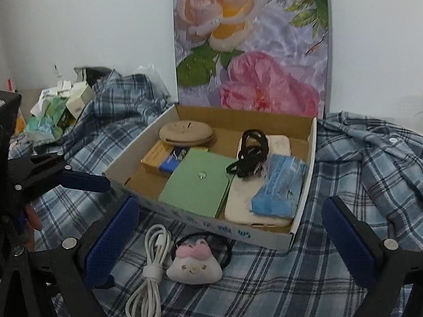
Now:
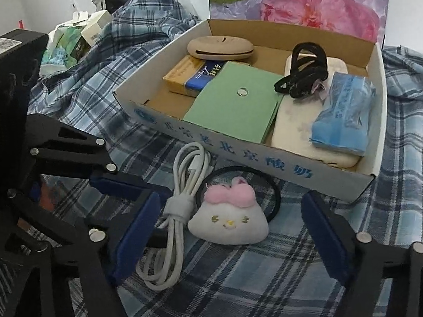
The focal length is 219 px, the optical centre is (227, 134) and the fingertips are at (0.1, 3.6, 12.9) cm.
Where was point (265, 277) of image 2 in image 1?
[223, 305]
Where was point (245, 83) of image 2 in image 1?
[204, 168]
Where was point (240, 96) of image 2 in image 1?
[200, 178]
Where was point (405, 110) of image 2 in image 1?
[341, 171]
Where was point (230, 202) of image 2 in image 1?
[193, 256]
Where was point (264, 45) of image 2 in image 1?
[222, 127]
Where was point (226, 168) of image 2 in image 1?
[191, 235]
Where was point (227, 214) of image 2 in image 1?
[191, 264]
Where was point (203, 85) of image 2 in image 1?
[173, 169]
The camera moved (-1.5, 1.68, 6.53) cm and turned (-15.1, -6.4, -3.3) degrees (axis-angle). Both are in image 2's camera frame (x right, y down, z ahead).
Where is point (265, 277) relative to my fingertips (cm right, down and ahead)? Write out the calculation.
Same point in image 1: (223, 305)
Lens distortion: too large to triangulate
Depth: about 11.3 cm
Right of the camera: about 2.3 cm
Down from the camera: about 8.8 cm
From the fingertips = (right, down, depth) - fingertips = (2.3, 8.8, 11.3) - (0.1, 3.6, 12.9) = (2.2, 5.2, -1.6) cm
Between the fingers? no
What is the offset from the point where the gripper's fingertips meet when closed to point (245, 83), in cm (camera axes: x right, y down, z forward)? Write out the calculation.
Same point in image 1: (204, 168)
Lens distortion: small
With the camera's turn undone = (204, 168) rotated by (15.1, 6.4, 3.3) degrees = (228, 109)
Disparity in y = 109 - 83 = 26 px
Pixels from centre = 109 - 134 = -25 px
Depth = (focal length * move down - pixels from centre * move ahead) / disparity = (219 * 1.68 - (-25) * 6.53) / 26 = (367.92 - (-163.25)) / 26 = 531.17 / 26 = 20.4 cm
Right of the camera = (x - centre x) * depth / focal length = (245 - 227) * 20.4 / 219 = 1.7 cm
Down from the camera = (y - centre y) * depth / focal length = (83 - 134) * 20.4 / 219 = -4.8 cm
From the fingertips = (right, down, depth) - fingertips = (1.7, -4.8, 20.4) - (0.1, 3.6, 12.9) = (1.6, -8.4, 7.5) cm
Between the fingers? no
